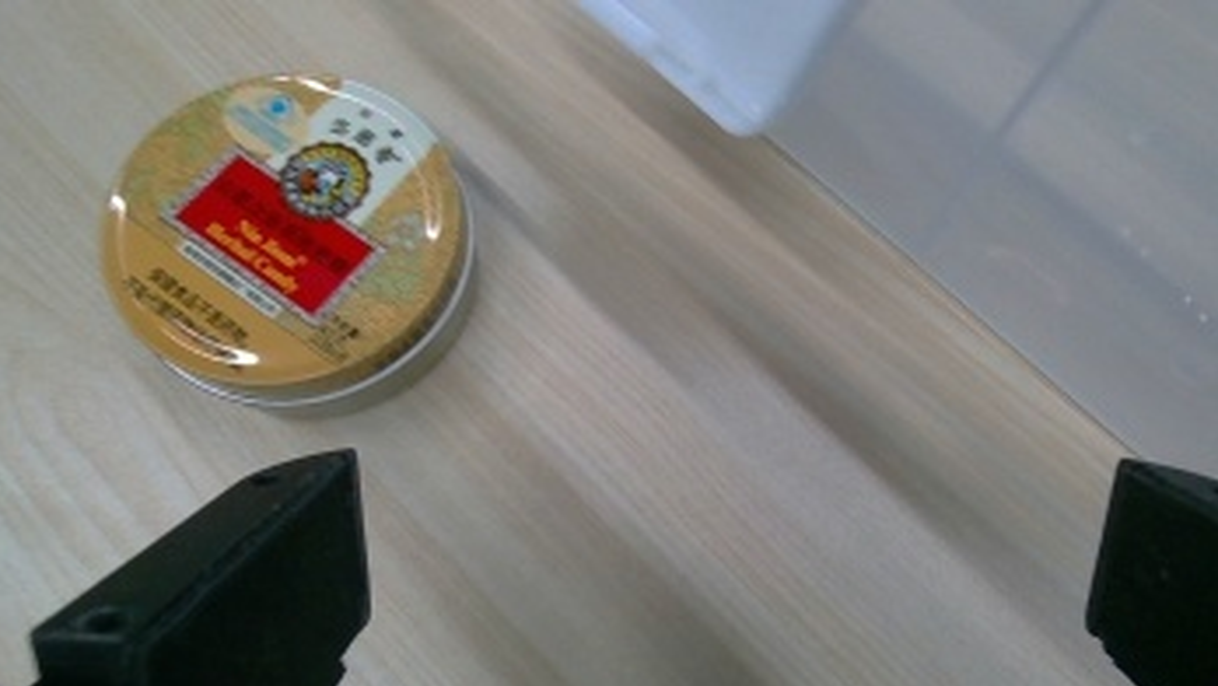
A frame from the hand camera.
Operator: Would the round gold candy tin go between two walls 10 cm apart? True or false?
Robot: true
Operator: Tell me the distance from the camera to the round gold candy tin.
Robot: 15.0 cm
